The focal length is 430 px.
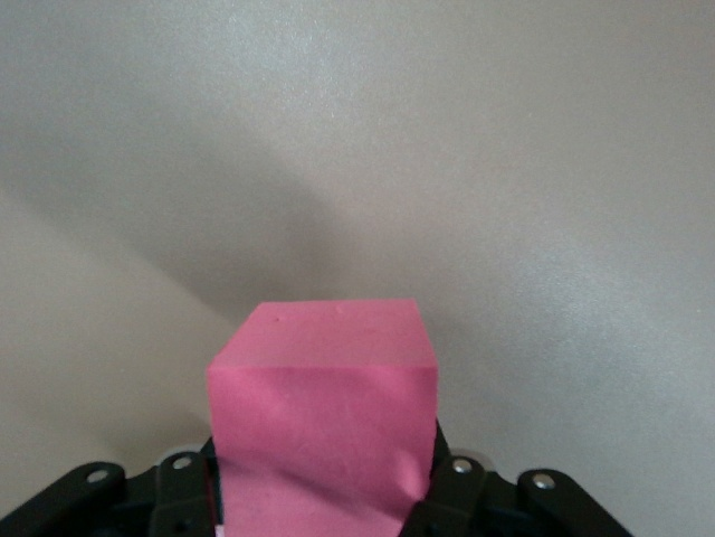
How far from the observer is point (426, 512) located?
0.088m

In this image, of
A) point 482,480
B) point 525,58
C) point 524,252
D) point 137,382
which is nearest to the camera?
point 482,480

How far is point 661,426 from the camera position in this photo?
252 millimetres

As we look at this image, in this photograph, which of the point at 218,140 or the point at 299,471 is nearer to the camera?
the point at 299,471

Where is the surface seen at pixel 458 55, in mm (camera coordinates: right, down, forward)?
(47, -106, 210)

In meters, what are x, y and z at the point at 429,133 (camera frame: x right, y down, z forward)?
(0.035, -0.071, 0.219)

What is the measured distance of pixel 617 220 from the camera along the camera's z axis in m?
0.225

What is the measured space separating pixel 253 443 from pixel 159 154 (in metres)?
0.174

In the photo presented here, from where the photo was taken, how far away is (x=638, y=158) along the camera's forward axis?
0.217 m

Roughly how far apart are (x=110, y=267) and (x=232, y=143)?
0.101m

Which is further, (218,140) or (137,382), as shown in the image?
(137,382)

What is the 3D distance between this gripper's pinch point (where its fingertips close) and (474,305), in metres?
0.114

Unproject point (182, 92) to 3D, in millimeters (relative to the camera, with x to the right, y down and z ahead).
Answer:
(-91, -92, 219)

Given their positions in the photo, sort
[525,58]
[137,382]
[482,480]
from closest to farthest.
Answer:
[482,480] → [525,58] → [137,382]

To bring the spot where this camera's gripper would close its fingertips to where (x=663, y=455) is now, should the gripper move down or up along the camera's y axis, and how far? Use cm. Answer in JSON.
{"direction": "down", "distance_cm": 4.7}

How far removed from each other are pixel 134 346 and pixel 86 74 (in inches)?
5.86

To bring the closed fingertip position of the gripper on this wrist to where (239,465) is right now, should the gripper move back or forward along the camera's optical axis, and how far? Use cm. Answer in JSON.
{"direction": "back", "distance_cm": 4.7}

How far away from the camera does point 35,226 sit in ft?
0.785

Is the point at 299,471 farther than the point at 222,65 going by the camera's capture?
No

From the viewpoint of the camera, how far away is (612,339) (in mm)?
241

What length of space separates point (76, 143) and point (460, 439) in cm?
27.2

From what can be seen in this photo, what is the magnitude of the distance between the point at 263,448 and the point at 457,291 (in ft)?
0.493

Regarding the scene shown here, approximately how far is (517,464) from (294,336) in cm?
20.0

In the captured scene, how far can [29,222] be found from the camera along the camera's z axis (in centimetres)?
23.9

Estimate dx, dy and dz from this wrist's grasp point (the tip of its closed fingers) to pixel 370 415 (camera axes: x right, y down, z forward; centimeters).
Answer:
(1.3, -2.6, -5.3)

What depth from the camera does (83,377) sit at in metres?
0.261

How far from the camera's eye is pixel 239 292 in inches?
9.59
